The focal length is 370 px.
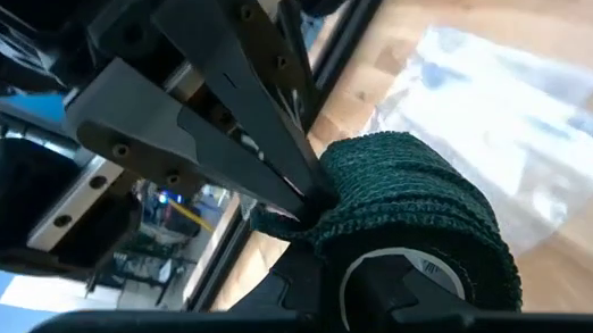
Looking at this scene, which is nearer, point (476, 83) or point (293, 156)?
point (293, 156)

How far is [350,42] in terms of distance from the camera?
571 millimetres

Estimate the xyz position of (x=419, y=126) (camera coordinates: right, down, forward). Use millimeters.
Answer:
(126, -40, 376)

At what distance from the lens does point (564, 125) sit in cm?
24.7

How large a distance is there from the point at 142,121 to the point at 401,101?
343 millimetres

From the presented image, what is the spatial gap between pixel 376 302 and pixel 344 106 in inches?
19.26

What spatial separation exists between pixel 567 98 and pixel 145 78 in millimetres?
271

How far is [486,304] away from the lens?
0.091 meters

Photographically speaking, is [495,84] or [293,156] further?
[495,84]

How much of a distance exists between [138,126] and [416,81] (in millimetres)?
349

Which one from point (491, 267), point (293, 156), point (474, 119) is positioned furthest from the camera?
point (474, 119)

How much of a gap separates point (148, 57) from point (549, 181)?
25.1 cm

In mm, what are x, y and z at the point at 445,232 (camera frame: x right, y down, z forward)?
(33, 15, 81)

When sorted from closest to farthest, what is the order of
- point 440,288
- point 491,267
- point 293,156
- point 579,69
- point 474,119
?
point 440,288, point 491,267, point 293,156, point 579,69, point 474,119

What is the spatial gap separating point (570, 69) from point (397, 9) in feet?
0.990

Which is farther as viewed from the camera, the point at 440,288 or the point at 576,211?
the point at 576,211

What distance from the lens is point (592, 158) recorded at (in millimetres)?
225

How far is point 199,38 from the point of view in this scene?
0.126 metres

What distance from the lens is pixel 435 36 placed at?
412mm

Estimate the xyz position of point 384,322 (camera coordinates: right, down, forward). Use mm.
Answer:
(15, 26, 62)

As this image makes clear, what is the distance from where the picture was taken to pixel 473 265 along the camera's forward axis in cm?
8.6

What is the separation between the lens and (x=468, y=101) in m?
0.329

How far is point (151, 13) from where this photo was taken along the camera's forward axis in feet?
0.414
